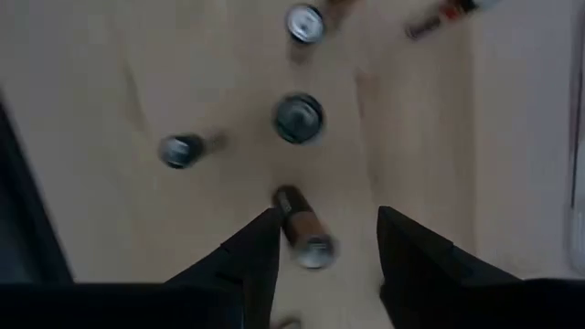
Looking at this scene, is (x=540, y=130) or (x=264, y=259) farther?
(x=540, y=130)

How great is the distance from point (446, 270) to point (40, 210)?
0.167 meters

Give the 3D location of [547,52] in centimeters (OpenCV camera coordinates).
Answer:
(10.8, -4.8, 12.5)

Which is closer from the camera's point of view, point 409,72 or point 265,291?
point 265,291

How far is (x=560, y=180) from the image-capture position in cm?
13.7

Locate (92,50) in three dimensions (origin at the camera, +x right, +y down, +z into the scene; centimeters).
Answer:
(-8.4, -4.8, 12.2)

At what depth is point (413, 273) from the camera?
0.246ft

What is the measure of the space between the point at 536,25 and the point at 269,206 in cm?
13.7

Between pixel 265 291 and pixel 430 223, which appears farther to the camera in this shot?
pixel 430 223

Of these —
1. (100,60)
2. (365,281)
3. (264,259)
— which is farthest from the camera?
(365,281)

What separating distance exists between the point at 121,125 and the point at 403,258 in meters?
0.123

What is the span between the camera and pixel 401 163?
13.4cm

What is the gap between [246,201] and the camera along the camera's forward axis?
5.39 inches

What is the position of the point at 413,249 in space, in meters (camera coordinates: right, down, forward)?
(0.030, 0.021, 0.074)

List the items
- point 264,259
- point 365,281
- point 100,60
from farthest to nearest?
1. point 365,281
2. point 100,60
3. point 264,259

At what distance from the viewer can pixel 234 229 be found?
14.0 cm

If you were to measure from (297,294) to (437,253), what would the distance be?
9.6 cm

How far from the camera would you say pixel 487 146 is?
0.436 feet

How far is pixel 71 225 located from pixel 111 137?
0.157 feet

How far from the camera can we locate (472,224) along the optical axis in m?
0.141

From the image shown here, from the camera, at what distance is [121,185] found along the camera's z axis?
0.442ft

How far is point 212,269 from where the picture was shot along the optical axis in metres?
0.062

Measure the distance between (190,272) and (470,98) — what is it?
0.130 meters
